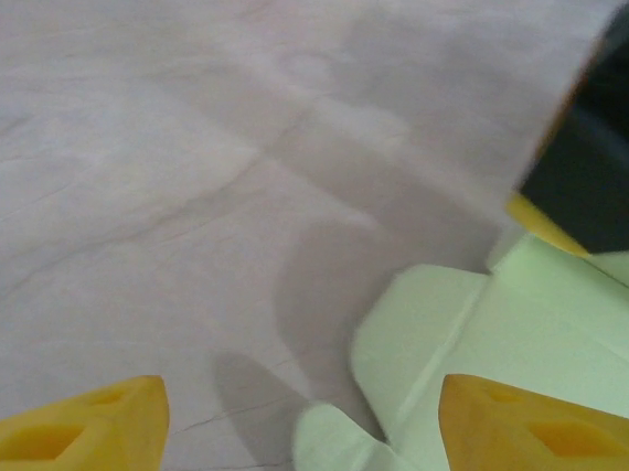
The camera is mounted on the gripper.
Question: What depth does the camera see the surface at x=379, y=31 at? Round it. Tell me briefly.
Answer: Its depth is about 38 centimeters.

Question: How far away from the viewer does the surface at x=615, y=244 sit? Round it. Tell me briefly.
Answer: It's 15 centimeters away.

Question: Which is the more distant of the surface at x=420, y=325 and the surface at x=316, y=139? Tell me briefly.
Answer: I think the surface at x=316, y=139.

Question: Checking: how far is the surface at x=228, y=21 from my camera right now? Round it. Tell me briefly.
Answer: About 36 centimeters from the camera.

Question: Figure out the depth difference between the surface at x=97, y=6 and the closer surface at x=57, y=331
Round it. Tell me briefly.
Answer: The gap is 16 centimeters.

